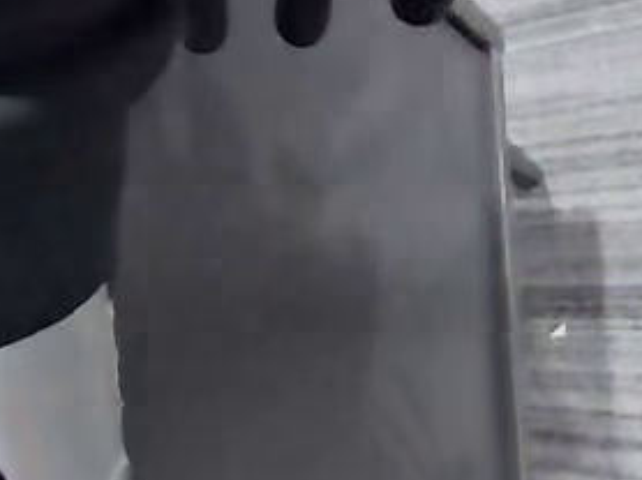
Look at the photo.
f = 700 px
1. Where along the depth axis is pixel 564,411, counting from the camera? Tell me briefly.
The depth is 65.6 cm.
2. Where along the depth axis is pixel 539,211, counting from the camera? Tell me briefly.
The depth is 67.3 cm.
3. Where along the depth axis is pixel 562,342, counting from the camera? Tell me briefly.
The depth is 65.9 cm.
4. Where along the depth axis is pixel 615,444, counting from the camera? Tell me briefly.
The depth is 63.6 cm.
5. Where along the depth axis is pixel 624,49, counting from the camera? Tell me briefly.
The depth is 64.7 cm.
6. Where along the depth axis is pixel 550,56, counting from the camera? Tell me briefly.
The depth is 67.6 cm.
